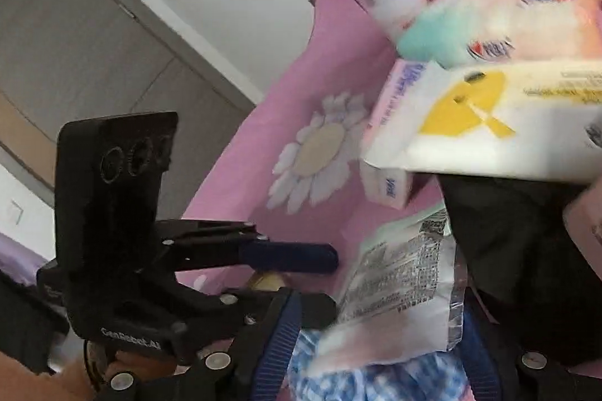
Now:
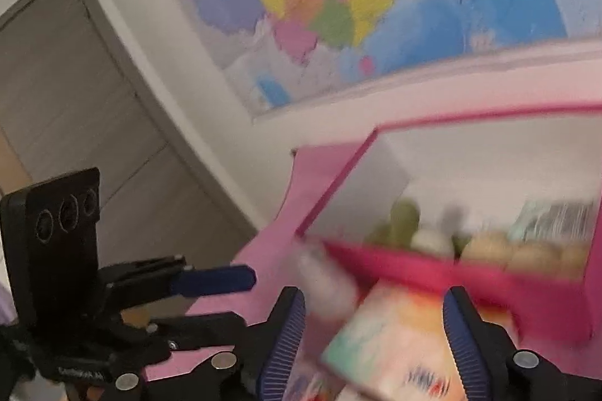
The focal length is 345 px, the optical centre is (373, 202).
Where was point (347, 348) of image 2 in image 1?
[434, 25]
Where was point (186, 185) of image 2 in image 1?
[199, 92]
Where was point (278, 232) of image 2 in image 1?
[309, 58]
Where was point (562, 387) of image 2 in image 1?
on the gripper
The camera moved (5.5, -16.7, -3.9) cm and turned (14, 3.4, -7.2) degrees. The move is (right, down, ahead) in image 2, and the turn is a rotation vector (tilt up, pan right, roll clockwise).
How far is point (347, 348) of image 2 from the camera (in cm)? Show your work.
Same point in image 1: (434, 25)
Lens distortion: too large to triangulate
Depth by eye ≈ 24.8 cm
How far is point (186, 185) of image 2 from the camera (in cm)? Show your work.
Same point in image 1: (199, 92)
Lens distortion: too large to triangulate
Depth by eye ≈ 134.7 cm
